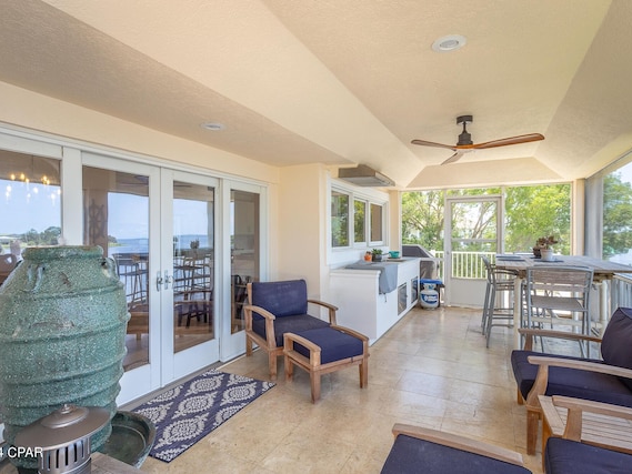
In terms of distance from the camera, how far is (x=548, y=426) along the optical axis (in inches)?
74.3

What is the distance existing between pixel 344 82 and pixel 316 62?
0.40 meters

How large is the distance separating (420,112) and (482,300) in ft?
13.8

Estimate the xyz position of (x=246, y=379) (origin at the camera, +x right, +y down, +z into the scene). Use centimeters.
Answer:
(-68, 138, 329)

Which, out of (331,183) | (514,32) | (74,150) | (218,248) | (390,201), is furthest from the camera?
(390,201)

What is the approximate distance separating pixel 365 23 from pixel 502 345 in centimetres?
400

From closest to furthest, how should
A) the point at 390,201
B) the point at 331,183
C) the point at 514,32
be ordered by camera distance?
1. the point at 514,32
2. the point at 331,183
3. the point at 390,201

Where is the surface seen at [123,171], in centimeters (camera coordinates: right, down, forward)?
(-160, -55, 283)

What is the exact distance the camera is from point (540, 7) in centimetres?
183

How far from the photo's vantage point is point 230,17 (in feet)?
6.15

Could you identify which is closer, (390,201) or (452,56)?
(452,56)

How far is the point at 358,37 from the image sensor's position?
2147mm

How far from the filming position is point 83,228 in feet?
8.31

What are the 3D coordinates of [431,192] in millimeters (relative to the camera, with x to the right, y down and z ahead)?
(2564, -986, 7491)

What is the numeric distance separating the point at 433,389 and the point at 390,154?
3043 mm

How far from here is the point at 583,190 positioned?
535 centimetres

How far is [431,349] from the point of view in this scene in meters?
4.11

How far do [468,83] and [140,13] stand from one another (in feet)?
7.85

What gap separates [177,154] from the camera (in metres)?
3.13

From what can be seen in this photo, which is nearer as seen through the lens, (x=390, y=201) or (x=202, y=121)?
(x=202, y=121)

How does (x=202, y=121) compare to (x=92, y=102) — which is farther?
(x=202, y=121)

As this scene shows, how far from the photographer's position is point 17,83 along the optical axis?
2.03 meters

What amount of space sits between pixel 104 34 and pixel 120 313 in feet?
4.20
